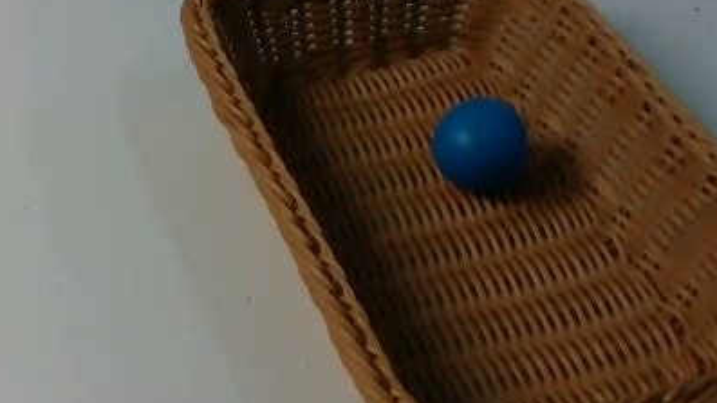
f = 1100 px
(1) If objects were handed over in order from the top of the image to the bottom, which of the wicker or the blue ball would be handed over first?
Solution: the blue ball
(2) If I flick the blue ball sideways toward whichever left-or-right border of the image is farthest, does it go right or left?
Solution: left
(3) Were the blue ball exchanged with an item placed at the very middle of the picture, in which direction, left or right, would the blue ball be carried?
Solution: left
